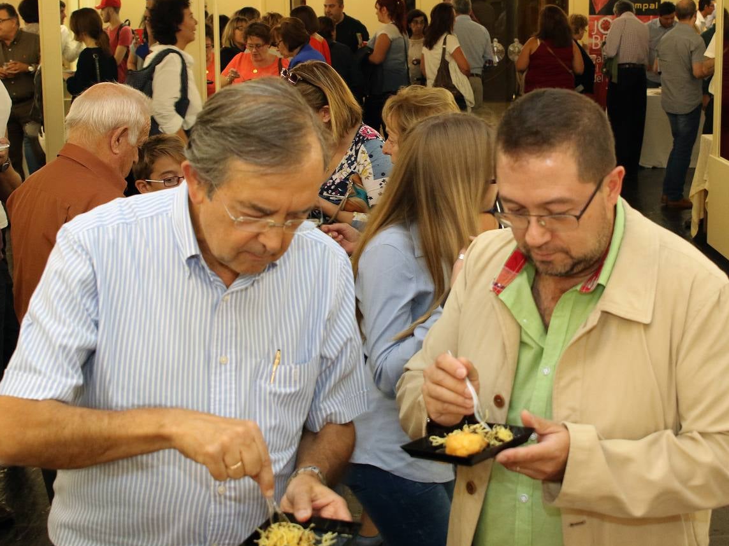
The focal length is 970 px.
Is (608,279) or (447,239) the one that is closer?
(608,279)

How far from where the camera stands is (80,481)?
5.97 ft

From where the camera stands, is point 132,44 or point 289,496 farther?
point 132,44

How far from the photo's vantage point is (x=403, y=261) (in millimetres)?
2588

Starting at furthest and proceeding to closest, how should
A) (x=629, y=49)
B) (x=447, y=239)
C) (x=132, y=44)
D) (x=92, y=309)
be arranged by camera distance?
(x=629, y=49) → (x=132, y=44) → (x=447, y=239) → (x=92, y=309)

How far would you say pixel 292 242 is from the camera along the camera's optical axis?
1.92 metres

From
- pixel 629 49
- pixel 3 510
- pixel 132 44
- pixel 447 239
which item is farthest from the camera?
pixel 629 49

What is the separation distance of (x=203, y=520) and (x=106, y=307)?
44 cm

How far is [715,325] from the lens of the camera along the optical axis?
5.68ft

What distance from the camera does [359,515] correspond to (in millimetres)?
4195

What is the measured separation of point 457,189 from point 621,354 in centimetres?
96

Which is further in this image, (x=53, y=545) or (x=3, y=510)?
(x=3, y=510)

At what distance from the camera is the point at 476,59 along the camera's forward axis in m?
10.5

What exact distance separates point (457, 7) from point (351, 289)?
943 cm

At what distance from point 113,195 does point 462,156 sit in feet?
4.54

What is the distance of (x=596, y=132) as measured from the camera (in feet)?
5.91

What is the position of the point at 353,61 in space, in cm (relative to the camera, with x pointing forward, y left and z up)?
(1020, 11, 224)

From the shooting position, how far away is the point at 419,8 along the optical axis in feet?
50.7

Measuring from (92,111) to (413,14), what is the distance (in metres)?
7.92

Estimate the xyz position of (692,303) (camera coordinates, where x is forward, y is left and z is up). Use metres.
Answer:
(1.75, -0.59, -0.05)

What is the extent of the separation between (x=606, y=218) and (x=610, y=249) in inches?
2.4

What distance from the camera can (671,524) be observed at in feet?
6.07

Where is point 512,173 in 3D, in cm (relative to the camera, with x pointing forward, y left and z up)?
(180, -28, 19)
